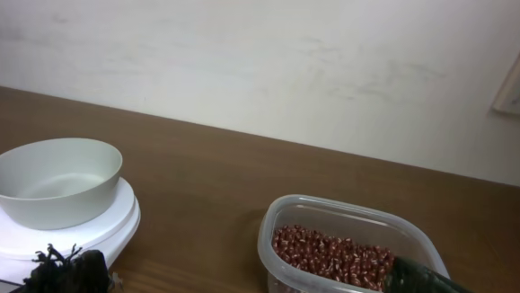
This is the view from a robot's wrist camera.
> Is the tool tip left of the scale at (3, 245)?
no
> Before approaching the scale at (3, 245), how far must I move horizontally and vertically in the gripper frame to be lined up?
left 224 mm / down 106 mm
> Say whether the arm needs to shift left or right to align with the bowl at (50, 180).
left
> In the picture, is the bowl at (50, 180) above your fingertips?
yes
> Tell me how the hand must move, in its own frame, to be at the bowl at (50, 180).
left 232 mm / down 87 mm / forward 220 mm
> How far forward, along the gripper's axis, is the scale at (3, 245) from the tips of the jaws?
132 mm
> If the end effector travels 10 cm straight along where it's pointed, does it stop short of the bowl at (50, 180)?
yes
